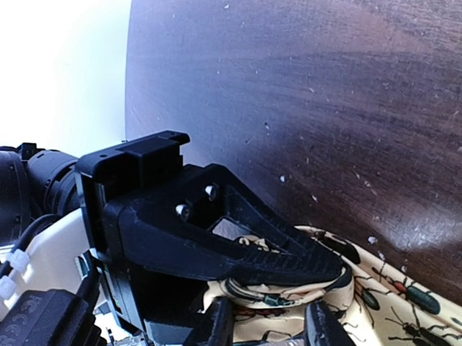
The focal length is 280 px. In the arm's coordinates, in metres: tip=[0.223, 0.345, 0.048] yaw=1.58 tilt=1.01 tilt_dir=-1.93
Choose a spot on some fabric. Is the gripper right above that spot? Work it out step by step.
Fabric: at (391, 315)
Spot straight below the gripper: (267, 306)
Offset right in the image ≈ 0.035 m
Offset up in the image ≈ 0.000 m
Image right, in the arm's axes = (cos(yaw), sin(yaw)) = (cos(1.58), sin(1.58)) = (-0.009, 1.000)
Image up, in the arm's axes = (-sin(yaw), cos(yaw)) = (-1.000, -0.009)
Move = offset right × image right + offset up × image up = 0.035 × (-0.009, 1.000) + 0.000 × (-1.000, -0.009) = (0.000, 0.035) m
Goal = tip + move = (0.223, 0.345) + (0.000, 0.035) = (0.223, 0.380) m
Distance to move = √(0.000² + 0.035²) = 0.035 m
Lined up (within 0.02 m)? 0.035 ≥ 0.02, so no
